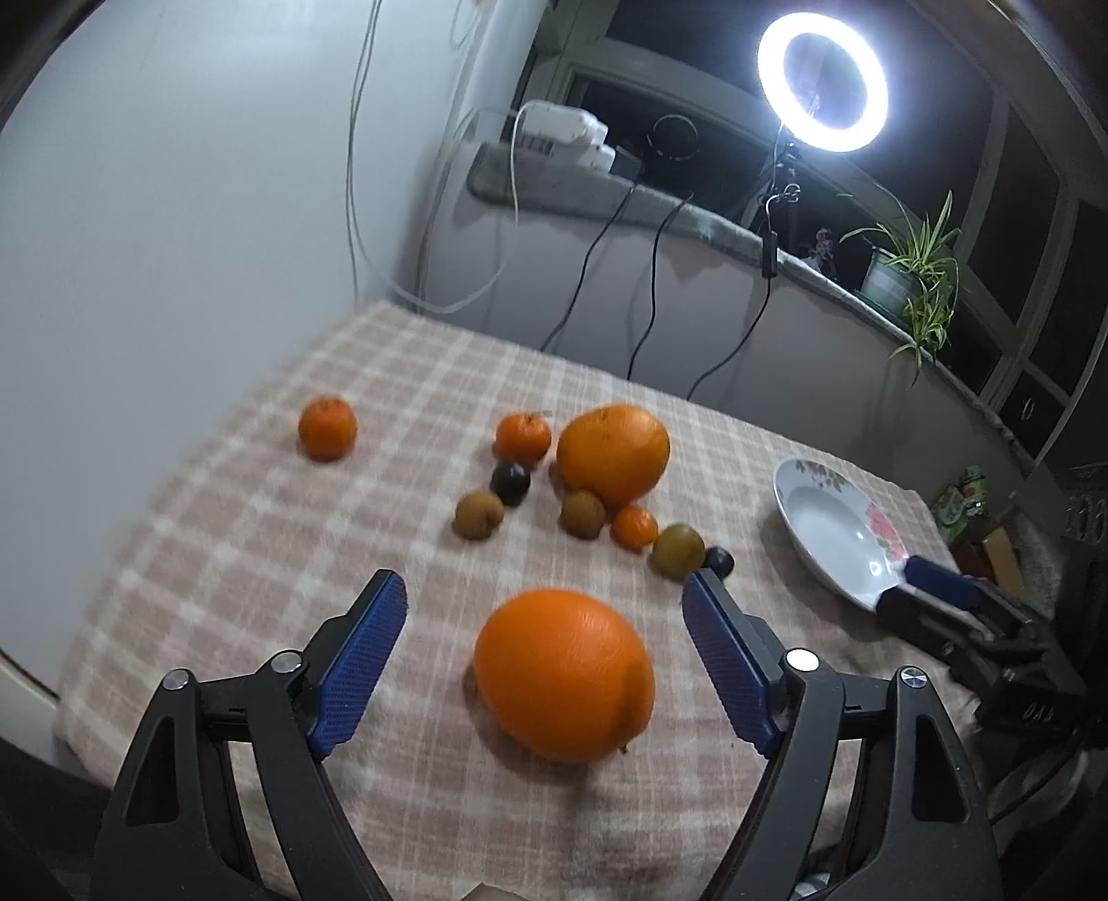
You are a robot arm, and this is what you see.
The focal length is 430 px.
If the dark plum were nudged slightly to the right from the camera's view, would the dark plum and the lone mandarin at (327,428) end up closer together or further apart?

further apart

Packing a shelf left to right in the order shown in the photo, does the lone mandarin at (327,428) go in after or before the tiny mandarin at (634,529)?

before

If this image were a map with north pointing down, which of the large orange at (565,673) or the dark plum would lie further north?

the large orange

